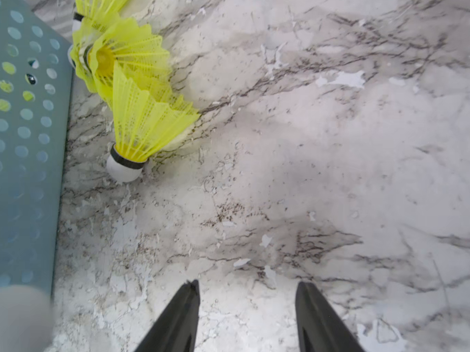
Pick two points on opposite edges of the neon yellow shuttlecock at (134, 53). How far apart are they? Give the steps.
Actual size ≈ 5.6 cm
Endpoints: (91, 72), (161, 42)
Size in the image = √((161 − 91)² + (72 − 42)²) = 76 px
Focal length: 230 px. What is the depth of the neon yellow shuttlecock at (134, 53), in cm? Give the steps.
Distance = focal length × actual size ÷ size in the image = 230 × 5.6 ÷ 76 = 16.9 cm
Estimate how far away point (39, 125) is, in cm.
18.8
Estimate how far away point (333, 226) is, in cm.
14.9
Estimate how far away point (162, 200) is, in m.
0.185
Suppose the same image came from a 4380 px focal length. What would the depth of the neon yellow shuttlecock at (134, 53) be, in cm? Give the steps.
Distance = focal length × actual size ÷ size in the image = 4380 × 5.6 ÷ 76 = 322.7 cm
